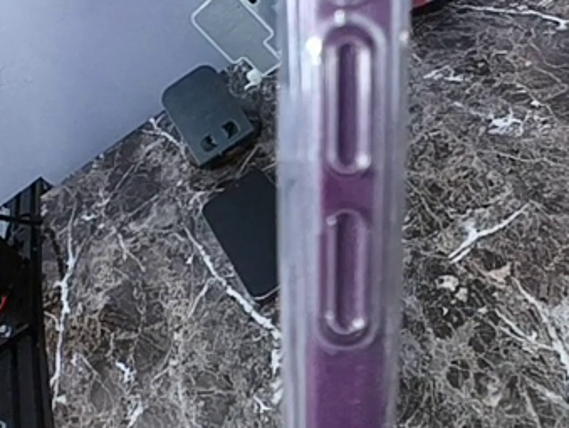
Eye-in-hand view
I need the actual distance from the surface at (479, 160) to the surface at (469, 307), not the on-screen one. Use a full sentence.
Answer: The segment joining the surface at (479, 160) and the surface at (469, 307) has a length of 0.137 meters.
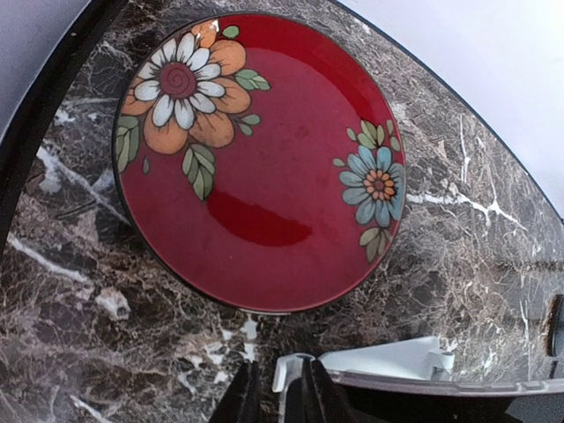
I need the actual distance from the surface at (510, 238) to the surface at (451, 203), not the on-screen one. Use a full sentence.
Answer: The segment joining the surface at (510, 238) and the surface at (451, 203) has a length of 0.130 meters.
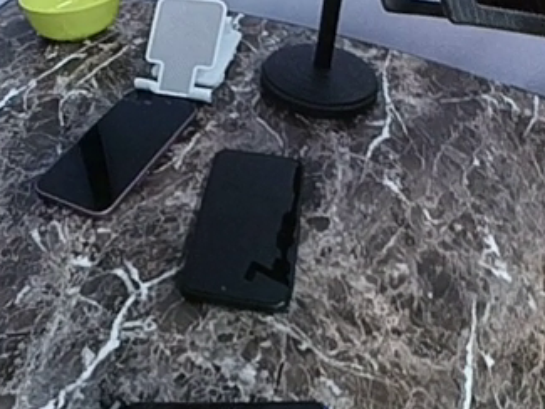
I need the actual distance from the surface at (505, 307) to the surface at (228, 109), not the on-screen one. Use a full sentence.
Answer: The segment joining the surface at (505, 307) and the surface at (228, 109) has a length of 0.284 meters.
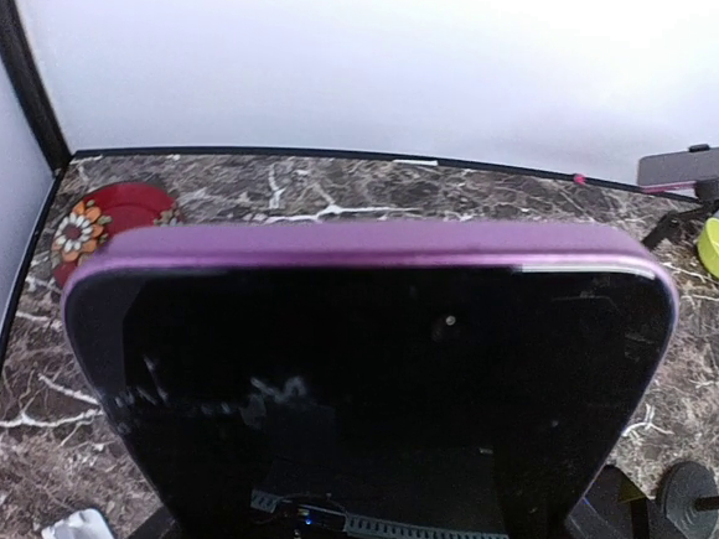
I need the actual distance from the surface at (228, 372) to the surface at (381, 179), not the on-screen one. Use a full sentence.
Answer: The segment joining the surface at (228, 372) and the surface at (381, 179) has a length of 0.496 meters.
